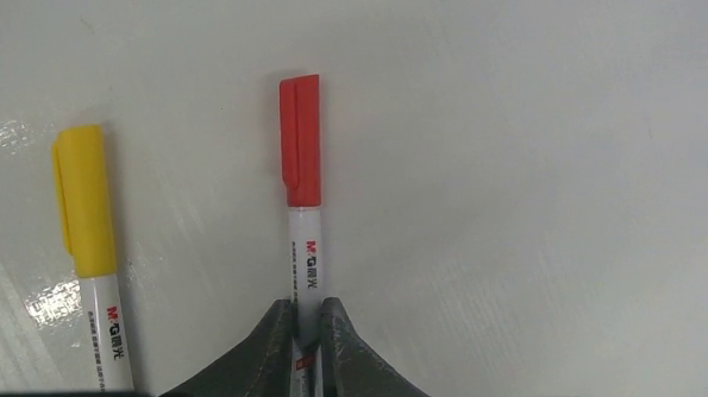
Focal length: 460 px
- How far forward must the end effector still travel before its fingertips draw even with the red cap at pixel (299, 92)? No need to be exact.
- About 0.04 metres.
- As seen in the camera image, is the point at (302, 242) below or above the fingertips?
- Above.
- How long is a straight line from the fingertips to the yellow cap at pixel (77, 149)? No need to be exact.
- About 0.08 metres.
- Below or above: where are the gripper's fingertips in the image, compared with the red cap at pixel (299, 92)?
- Below.
